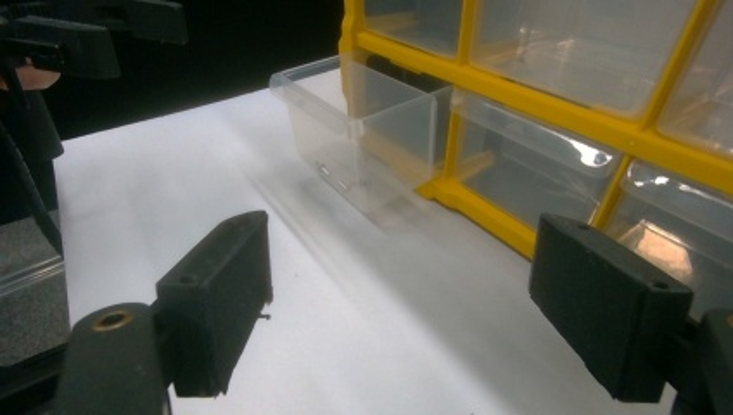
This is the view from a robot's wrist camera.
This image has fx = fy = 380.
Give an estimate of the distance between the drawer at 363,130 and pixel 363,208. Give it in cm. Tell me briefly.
Between the drawer at 363,130 and pixel 363,208, the distance is 7.3 cm.
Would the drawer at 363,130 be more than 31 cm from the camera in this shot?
no
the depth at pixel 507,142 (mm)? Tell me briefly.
The estimated depth of pixel 507,142 from the camera is 259 mm.
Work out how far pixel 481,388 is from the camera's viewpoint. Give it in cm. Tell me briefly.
From the lens, pixel 481,388 is about 20.5 cm away.
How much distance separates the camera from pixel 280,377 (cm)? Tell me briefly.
Pixel 280,377 has a depth from the camera of 21.4 cm.
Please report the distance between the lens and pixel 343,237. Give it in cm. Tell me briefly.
The range from the camera to pixel 343,237 is 30.1 cm.
